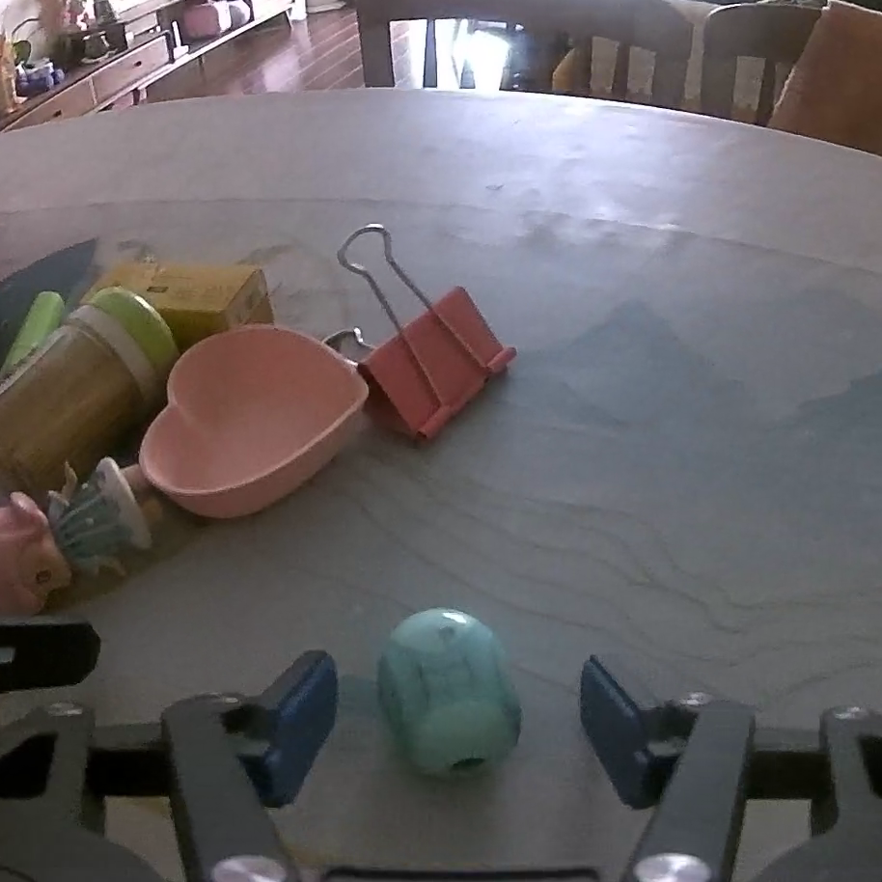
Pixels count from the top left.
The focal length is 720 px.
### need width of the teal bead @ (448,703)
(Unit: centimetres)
2.8 cm

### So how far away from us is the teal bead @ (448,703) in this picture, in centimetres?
14.4 cm

